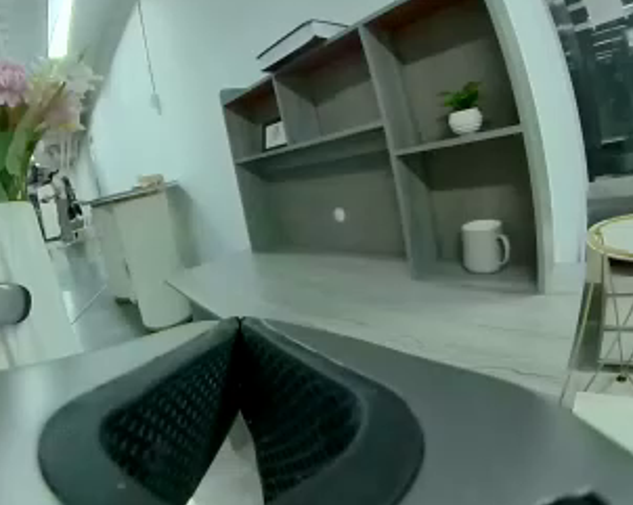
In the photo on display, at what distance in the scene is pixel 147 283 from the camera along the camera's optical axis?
4.882ft

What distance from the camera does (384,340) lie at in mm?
518

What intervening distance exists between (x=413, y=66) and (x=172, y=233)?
137.7cm

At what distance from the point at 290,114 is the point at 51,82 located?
735 millimetres

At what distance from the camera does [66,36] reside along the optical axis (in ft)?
5.30

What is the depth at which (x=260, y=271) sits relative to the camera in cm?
92.7

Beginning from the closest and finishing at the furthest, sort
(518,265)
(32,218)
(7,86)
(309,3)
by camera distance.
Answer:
(7,86) → (32,218) → (518,265) → (309,3)

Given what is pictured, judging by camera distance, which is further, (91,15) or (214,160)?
(91,15)

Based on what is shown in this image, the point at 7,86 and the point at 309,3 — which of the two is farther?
the point at 309,3

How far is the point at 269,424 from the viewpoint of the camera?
104 mm

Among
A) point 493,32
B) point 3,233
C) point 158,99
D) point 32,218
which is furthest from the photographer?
point 158,99

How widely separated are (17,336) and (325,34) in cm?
75.2

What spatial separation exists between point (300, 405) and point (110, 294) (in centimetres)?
253.9

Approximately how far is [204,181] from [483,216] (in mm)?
1293

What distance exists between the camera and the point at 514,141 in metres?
0.58

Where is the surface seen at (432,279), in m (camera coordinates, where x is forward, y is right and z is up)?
(0.692, 0.246, -0.062)

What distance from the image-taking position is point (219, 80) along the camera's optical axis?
1.17 meters

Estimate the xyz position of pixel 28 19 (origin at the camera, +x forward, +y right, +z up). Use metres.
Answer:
(1.523, -2.478, 1.924)

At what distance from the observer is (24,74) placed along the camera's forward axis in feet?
0.41

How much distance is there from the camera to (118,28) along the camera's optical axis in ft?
5.73

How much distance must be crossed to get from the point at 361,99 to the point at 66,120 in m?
0.74

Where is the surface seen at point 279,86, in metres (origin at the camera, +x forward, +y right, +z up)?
(0.782, -0.088, 0.448)
